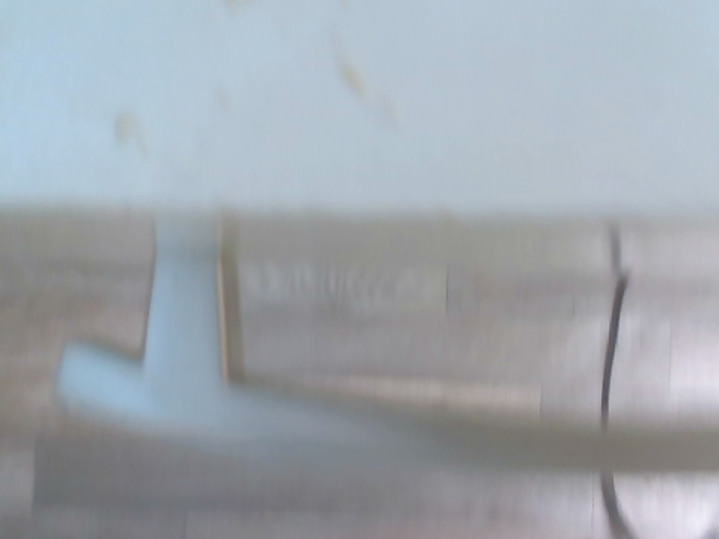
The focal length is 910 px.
- the point at (x=615, y=344) depth estimate: 88 centimetres
- camera range to the point at (x=118, y=336): 91 centimetres
- the point at (x=647, y=521) z-depth: 88 centimetres
- the point at (x=701, y=327) depth from viewpoint: 88 centimetres
- Euclidean distance the point at (x=701, y=327) to the point at (x=603, y=490): 19 centimetres
- range to the point at (x=107, y=444): 91 centimetres
